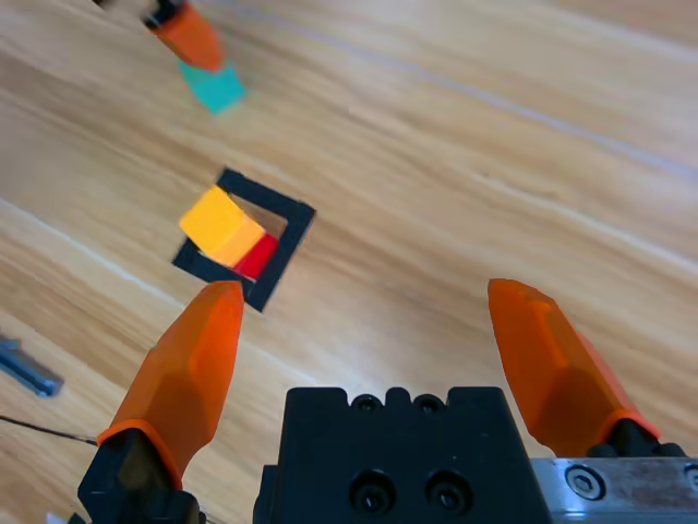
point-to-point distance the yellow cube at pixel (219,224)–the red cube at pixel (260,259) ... 0.065 m
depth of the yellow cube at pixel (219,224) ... 0.302 m
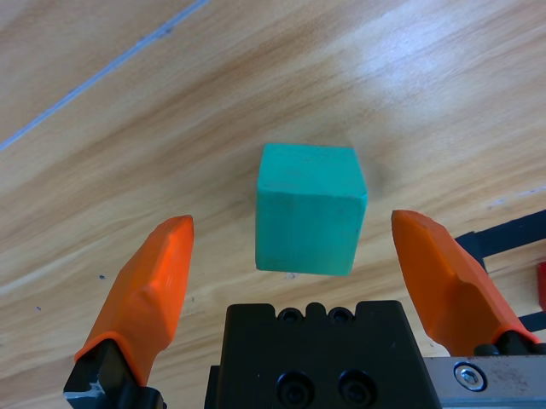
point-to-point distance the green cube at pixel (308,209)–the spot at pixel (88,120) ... 0.108 m
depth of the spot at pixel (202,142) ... 0.153 m
